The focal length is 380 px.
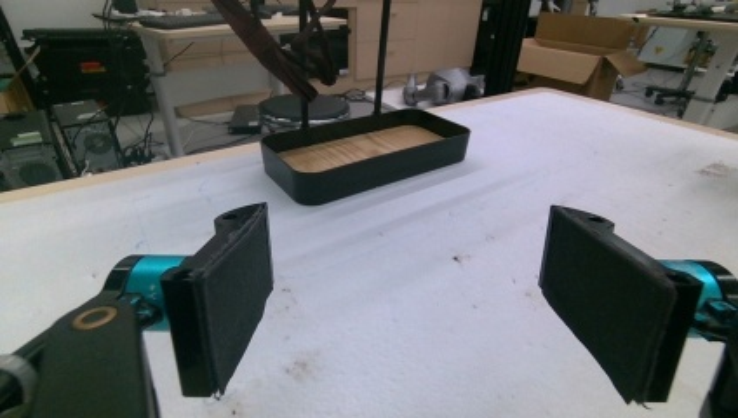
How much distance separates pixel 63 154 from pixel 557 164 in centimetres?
154.1

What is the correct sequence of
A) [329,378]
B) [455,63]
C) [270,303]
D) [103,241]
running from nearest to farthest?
[329,378] → [270,303] → [103,241] → [455,63]

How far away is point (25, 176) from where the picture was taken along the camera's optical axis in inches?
44.13

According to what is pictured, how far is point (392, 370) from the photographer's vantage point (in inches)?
7.26

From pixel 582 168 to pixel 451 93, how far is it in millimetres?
2240

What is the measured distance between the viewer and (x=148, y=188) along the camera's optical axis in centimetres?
32.6

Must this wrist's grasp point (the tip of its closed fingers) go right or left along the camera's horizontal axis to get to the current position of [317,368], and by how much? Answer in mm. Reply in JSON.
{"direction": "left", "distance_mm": 35}

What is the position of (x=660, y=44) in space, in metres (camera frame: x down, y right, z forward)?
(-1.804, 3.192, 4.107)

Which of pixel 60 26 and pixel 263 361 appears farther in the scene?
pixel 60 26

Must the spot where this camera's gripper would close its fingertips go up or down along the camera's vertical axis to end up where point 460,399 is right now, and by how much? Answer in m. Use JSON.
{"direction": "down", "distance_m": 0.080}

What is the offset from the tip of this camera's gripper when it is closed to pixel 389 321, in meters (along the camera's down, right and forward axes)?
(0.055, 0.001, 0.097)

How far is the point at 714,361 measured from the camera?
19.5 cm

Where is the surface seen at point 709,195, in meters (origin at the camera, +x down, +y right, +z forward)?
(-0.012, 0.318, 0.350)

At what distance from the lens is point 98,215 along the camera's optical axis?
0.950ft

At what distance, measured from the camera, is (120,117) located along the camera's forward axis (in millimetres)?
2371

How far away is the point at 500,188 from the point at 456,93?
7.572 ft

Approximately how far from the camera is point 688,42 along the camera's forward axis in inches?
148.08

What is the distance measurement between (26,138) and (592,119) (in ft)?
4.879

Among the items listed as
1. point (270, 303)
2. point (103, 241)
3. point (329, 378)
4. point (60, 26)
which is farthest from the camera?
point (60, 26)

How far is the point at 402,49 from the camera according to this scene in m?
3.108

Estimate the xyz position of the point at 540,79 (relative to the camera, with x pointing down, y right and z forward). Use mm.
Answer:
(-694, 915, 2011)

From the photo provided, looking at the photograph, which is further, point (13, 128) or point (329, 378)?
point (13, 128)

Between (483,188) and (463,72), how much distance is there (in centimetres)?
260.7

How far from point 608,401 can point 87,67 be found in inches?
111.43

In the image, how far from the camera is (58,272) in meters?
0.234

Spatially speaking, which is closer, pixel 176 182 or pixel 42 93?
pixel 176 182

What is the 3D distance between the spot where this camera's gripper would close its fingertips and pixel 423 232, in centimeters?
17.5
